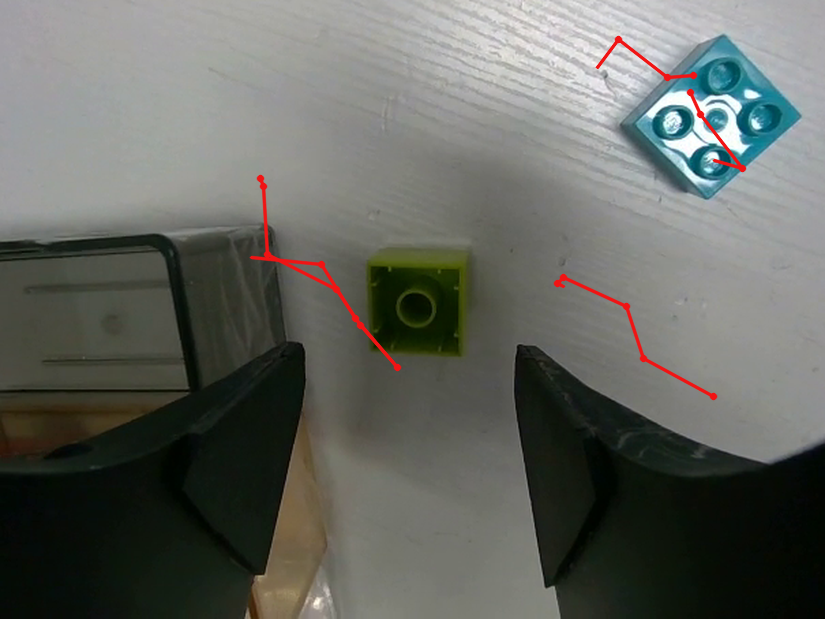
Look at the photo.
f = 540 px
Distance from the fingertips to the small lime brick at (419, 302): 0.03 meters.
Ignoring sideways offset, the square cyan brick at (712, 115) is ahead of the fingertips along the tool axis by 0.05 meters.
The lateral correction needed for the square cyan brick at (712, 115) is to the right.
